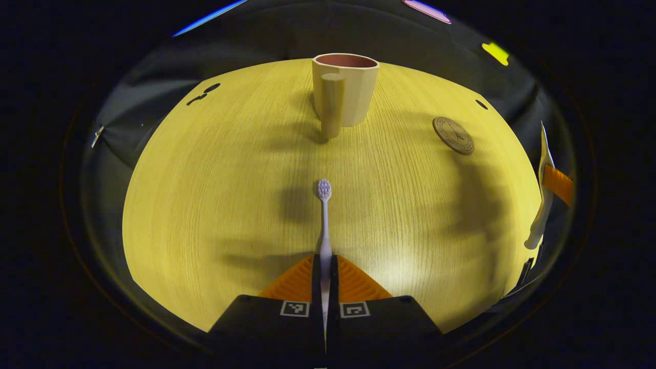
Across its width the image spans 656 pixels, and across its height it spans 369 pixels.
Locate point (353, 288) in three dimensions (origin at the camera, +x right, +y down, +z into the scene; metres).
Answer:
(0.017, 0.073, 0.086)

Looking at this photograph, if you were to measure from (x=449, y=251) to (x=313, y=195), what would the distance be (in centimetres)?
18.2

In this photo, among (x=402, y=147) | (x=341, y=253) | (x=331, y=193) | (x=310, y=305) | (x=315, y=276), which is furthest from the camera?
(x=402, y=147)

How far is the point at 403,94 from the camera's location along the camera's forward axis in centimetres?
25.7

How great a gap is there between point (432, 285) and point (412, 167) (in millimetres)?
170

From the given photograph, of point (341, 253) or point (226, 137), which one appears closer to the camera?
point (341, 253)

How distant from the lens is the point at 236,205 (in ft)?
0.54

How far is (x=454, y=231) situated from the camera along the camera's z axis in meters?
0.15

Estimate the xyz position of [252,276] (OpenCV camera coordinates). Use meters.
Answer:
(-0.078, 0.103, 0.135)

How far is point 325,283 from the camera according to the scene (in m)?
0.12

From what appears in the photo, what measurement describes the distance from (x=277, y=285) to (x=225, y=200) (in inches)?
5.16

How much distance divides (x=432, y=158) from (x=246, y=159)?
252 millimetres

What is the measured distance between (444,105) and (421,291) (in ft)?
1.31

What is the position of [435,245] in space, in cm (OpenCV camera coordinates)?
(12.4, 7.5, 14.9)

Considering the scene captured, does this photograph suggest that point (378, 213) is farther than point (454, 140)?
No

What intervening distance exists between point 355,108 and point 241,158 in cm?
16.1

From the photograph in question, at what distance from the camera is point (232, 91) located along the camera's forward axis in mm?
257

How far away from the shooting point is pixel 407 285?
0.432 ft

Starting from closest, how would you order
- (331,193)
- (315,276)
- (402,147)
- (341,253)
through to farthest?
(315,276) → (341,253) → (331,193) → (402,147)

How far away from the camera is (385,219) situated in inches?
6.40

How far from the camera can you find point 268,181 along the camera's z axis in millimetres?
177

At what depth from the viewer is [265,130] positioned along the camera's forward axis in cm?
20.7
